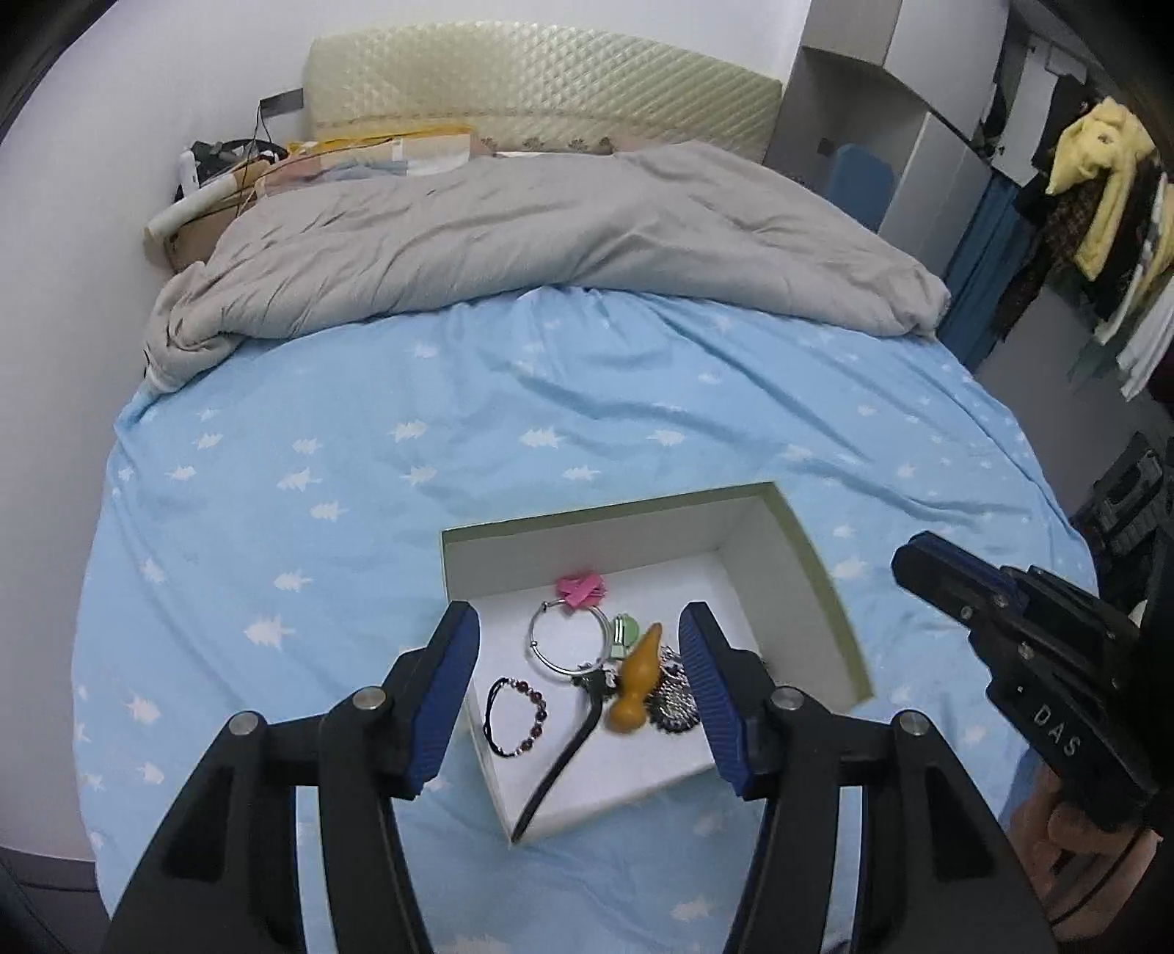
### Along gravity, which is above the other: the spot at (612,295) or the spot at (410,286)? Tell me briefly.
The spot at (410,286) is higher.

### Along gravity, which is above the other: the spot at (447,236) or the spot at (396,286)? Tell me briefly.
It's the spot at (447,236).

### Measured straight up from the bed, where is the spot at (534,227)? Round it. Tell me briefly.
It's 3 inches up.

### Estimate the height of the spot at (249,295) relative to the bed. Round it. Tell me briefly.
It's 3 inches up.

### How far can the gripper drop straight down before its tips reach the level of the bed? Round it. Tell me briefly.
The tips are 8 inches up.

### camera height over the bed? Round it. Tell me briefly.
The camera is at 13 inches.

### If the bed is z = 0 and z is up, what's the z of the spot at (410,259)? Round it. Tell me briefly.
It's 3 inches up.

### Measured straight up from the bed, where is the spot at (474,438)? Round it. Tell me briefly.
Its height is 0 inches.

